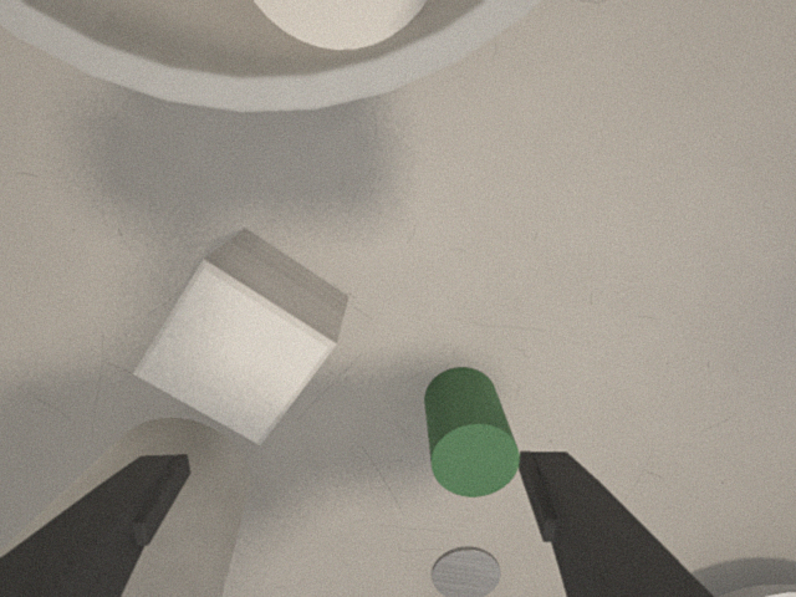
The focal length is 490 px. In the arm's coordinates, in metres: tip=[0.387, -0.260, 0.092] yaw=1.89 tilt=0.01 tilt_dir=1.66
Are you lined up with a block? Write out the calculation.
Block: pixel (245, 336)
Spot straight below the gripper: (367, 346)
Offset right in the picture ≈ -0.026 m
Offset up in the picture ≈ 0.020 m
Picture right, in the arm's axes = (cos(yaw), sin(yaw)) = (cos(1.89), sin(1.89)) = (-0.314, 0.949)
Picture up, in the arm's axes = (-sin(yaw), cos(yaw)) = (-0.949, -0.314)
Move = offset right × picture right + offset up × picture up = -0.026 × (-0.314, 0.949) + 0.020 × (-0.949, -0.314) = (-0.011, -0.031) m
New position = tip + move = (0.387, -0.260) + (-0.011, -0.031) = (0.376, -0.291) m
Length of the move = √((-0.011)² + (-0.031)²) = 0.033 m
Lined up (within 0.02 m)? 0.033 ≥ 0.02, so no
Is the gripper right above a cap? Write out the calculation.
Cap: pixel (469, 434)
Spot straight below the gripper: (367, 346)
Offset right in the picture ≈ 0.028 m
Offset up in the picture ≈ -0.011 m
Picture right, in the arm's axes = (cos(yaw), sin(yaw)) = (cos(1.89), sin(1.89)) = (-0.314, 0.949)
Picture up, in the arm's axes = (-sin(yaw), cos(yaw)) = (-0.949, -0.314)
Move = offset right × picture right + offset up × picture up = 0.028 × (-0.314, 0.949) + (-0.011) × (-0.949, -0.314) = (0.002, 0.030) m
New position = tip + move = (0.387, -0.260) + (0.002, 0.030) = (0.389, -0.230) m
Length of the move = √(0.002² + 0.030²) = 0.030 m
Lined up (within 0.02 m)? 0.030 ≥ 0.02, so no
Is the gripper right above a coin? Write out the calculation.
Coin: pixel (465, 572)
Spot straight below the gripper: (367, 346)
Offset right in the picture ≈ 0.034 m
Offset up in the picture ≈ -0.094 m
Picture right, in the arm's axes = (cos(yaw), sin(yaw)) = (cos(1.89), sin(1.89)) = (-0.314, 0.949)
Picture up, in the arm's axes = (-sin(yaw), cos(yaw)) = (-0.949, -0.314)
Move = offset right × picture right + offset up × picture up = 0.034 × (-0.314, 0.949) + (-0.094) × (-0.949, -0.314) = (0.079, 0.062) m
New position = tip + move = (0.387, -0.260) + (0.079, 0.062) = (0.466, -0.198) m
Length of the move = √(0.079² + 0.062²) = 0.100 m
Lined up (within 0.02 m)? 0.100 ≥ 0.02, so no
